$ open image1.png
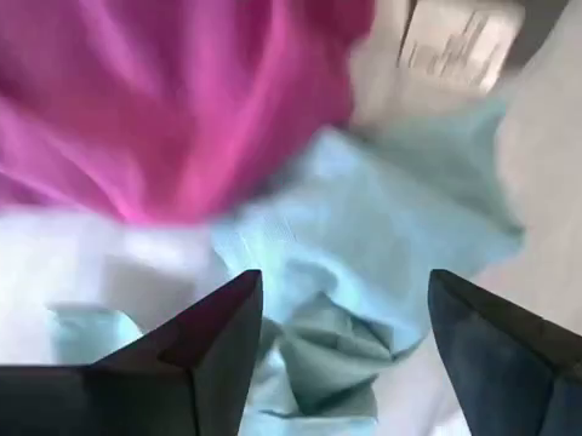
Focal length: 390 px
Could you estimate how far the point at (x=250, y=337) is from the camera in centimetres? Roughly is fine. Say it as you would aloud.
Nine centimetres.
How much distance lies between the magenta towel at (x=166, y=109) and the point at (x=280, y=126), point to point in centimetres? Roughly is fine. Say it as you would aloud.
Four centimetres.
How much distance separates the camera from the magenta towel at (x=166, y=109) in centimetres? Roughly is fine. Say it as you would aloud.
Fourteen centimetres.
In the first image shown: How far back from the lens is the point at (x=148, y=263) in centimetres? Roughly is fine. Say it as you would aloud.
Twenty centimetres.
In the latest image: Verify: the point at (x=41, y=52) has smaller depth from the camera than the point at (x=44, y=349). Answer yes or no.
Yes.
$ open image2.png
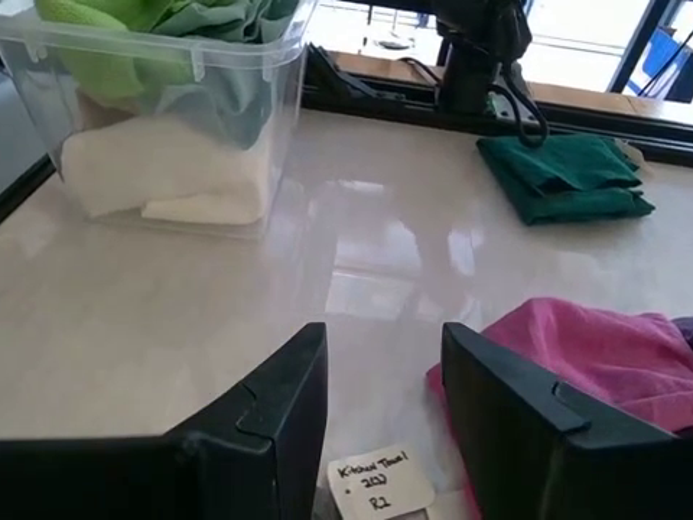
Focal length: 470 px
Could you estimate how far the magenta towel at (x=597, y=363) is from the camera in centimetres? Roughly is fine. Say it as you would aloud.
Twenty-four centimetres.
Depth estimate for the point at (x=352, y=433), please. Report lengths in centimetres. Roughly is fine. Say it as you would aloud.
Twenty-five centimetres.
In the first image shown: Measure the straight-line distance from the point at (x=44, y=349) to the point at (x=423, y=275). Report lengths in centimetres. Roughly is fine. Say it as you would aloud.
Nineteen centimetres.
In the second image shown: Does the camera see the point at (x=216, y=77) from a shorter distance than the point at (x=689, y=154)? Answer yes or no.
Yes.
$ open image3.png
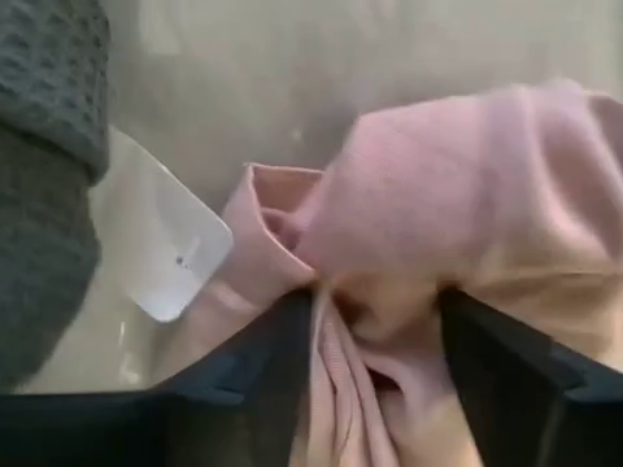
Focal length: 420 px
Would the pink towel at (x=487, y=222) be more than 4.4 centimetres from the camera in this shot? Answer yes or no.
Yes.
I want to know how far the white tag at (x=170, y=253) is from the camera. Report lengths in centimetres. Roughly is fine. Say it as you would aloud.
Nine centimetres.
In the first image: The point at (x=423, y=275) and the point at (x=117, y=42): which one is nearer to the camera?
The point at (x=117, y=42).
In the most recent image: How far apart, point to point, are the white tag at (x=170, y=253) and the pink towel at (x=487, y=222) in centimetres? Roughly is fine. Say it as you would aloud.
Seven centimetres.
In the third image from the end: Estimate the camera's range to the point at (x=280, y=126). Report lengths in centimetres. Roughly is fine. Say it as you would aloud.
Fourteen centimetres.
